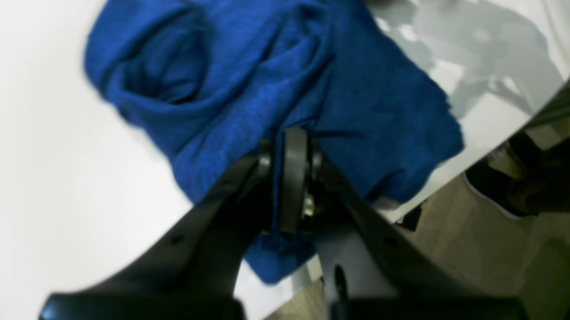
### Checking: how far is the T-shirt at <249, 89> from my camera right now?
~13.7 cm

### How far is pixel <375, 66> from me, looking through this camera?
~15.3 cm

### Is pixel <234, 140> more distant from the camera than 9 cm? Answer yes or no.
yes

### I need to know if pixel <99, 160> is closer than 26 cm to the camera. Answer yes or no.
yes

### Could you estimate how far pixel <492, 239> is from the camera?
~96.5 cm

